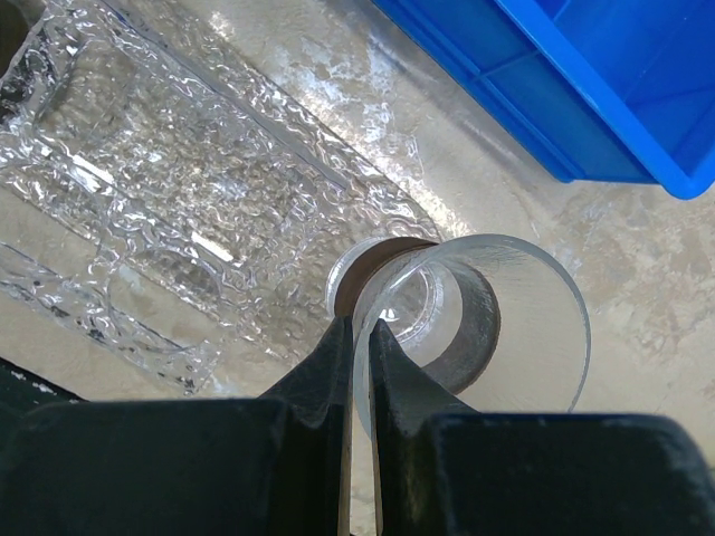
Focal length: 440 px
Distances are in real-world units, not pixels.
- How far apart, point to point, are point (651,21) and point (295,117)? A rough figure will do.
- 8 inches.
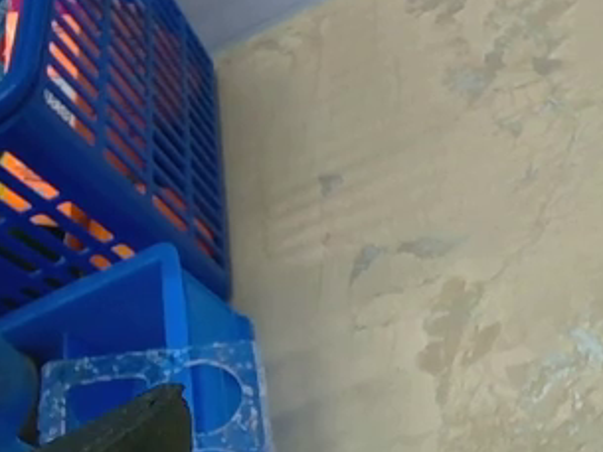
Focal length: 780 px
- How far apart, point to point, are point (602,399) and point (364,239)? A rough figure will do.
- 7 inches.
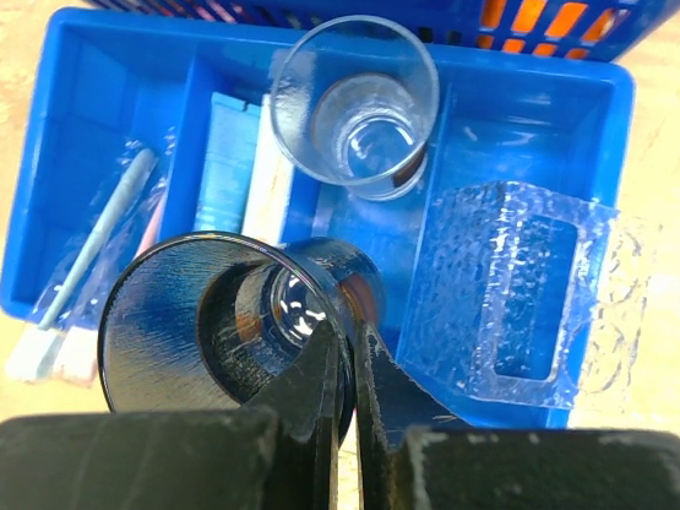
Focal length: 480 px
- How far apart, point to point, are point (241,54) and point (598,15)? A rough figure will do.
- 8 inches.
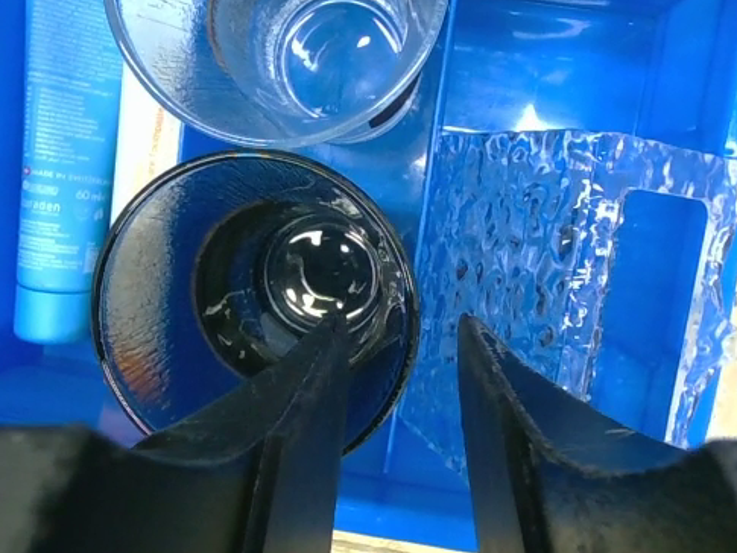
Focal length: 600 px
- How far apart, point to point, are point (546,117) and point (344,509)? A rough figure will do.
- 7 inches.
